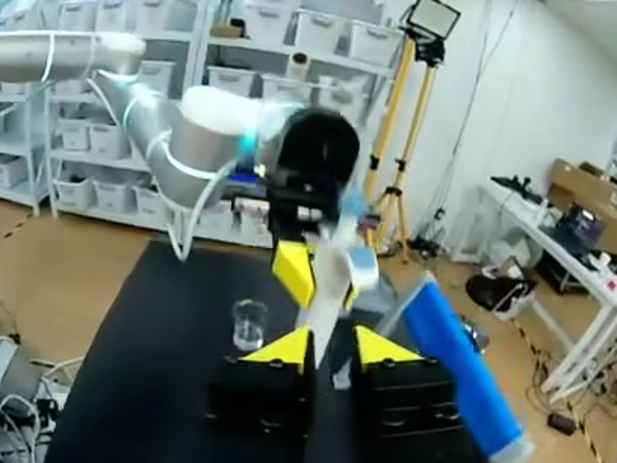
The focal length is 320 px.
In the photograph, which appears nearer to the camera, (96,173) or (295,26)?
(295,26)

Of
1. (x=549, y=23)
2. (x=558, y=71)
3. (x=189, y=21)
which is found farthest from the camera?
(x=558, y=71)

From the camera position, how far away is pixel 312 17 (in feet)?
4.99

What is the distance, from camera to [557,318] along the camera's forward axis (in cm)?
207.5

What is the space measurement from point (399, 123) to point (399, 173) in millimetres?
506

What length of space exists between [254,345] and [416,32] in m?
1.67

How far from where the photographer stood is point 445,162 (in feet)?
8.16

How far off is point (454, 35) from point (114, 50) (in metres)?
2.45

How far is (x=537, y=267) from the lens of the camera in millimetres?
2768

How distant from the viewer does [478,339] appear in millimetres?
1796

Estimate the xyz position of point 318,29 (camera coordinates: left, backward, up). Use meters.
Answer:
(-0.036, -1.558, 1.145)

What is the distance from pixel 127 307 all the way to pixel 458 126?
2.61m

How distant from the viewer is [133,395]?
43.2 cm

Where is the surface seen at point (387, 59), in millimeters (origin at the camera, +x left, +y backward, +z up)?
(-450, -1629, 1001)

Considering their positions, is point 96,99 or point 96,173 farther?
point 96,173

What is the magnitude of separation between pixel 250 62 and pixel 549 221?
2385mm

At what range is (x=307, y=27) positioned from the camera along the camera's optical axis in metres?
1.55

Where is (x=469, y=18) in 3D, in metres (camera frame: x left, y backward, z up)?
(-1.267, -1.904, 1.707)

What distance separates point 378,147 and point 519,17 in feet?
6.48

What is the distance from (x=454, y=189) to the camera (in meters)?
2.62

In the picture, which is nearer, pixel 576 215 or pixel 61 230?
pixel 576 215

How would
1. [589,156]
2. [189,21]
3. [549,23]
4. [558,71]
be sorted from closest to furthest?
1. [189,21]
2. [549,23]
3. [558,71]
4. [589,156]

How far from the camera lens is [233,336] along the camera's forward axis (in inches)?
24.07
